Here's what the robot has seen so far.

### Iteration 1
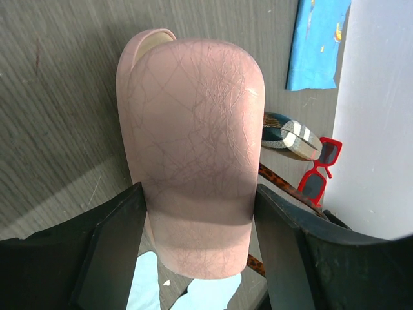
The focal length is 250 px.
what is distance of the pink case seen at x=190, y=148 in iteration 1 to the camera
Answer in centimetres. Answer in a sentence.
The pink case seen at x=190, y=148 in iteration 1 appears at a camera distance of 11.7cm.

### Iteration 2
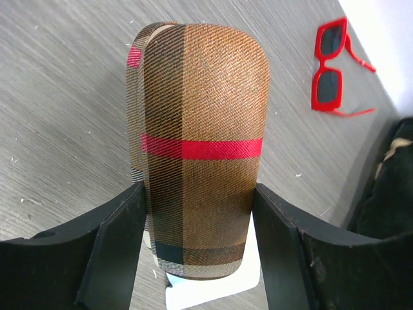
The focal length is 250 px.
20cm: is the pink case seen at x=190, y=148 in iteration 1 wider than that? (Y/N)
N
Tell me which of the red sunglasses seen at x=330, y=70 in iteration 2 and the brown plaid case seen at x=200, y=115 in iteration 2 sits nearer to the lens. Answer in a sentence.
Of the red sunglasses seen at x=330, y=70 in iteration 2 and the brown plaid case seen at x=200, y=115 in iteration 2, the shallower in depth is the brown plaid case.
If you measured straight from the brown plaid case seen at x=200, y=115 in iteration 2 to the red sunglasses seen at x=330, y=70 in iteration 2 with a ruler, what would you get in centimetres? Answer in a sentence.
Measured in 3D, the distance from the brown plaid case seen at x=200, y=115 in iteration 2 to the red sunglasses seen at x=330, y=70 in iteration 2 is 35.1cm.
